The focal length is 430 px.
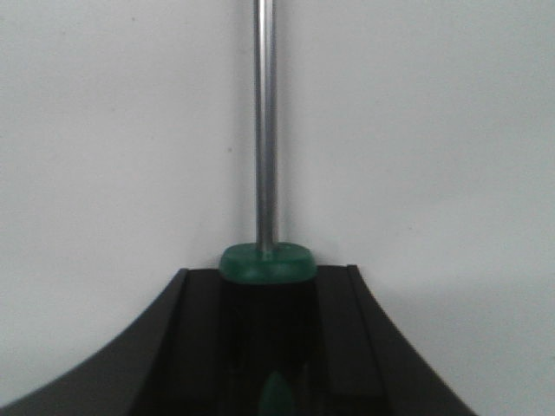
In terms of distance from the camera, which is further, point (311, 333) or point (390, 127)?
point (390, 127)

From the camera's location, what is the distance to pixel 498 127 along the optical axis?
121 millimetres

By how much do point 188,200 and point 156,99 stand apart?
30 mm

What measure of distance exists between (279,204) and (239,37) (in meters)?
0.048

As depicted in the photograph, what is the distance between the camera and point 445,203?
124 mm

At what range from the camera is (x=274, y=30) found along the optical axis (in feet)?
0.357

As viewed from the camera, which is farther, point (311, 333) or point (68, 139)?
point (68, 139)

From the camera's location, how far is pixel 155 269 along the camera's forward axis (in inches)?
5.00

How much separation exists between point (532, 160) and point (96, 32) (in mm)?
126

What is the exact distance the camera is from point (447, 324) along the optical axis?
0.420 feet

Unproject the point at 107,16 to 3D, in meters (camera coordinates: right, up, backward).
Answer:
(-0.044, 0.047, -0.118)

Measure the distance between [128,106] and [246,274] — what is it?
0.191ft

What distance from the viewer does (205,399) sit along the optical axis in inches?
2.73

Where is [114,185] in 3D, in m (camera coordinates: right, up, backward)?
(-0.044, 0.001, -0.124)

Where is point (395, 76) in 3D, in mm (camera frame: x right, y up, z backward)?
(35, 31, -119)

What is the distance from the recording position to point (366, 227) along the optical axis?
0.409 ft

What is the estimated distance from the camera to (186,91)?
12.1 centimetres

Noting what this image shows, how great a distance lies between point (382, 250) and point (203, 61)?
0.074 meters

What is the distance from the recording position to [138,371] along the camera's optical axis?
2.63 inches

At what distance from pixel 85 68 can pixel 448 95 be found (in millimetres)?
101
